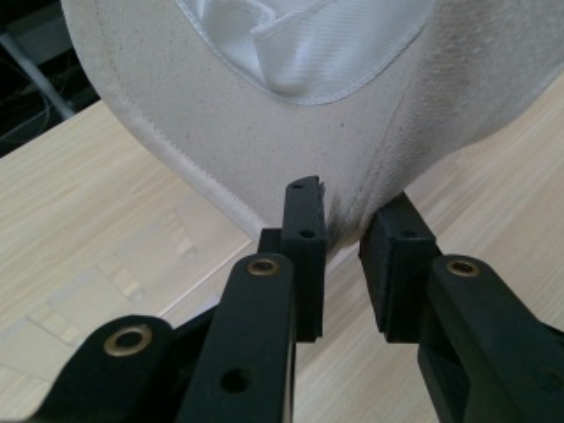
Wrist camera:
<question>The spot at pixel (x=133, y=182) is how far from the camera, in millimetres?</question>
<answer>346 mm</answer>
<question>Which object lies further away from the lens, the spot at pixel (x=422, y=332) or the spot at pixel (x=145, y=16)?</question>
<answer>the spot at pixel (x=145, y=16)</answer>
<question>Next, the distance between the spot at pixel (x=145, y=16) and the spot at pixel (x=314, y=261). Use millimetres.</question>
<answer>153 mm</answer>
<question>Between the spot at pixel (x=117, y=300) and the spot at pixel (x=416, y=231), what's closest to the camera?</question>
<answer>the spot at pixel (x=416, y=231)</answer>
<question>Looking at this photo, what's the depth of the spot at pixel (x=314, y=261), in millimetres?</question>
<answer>82 mm</answer>
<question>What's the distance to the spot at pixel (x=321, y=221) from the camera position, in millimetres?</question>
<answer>91 mm</answer>
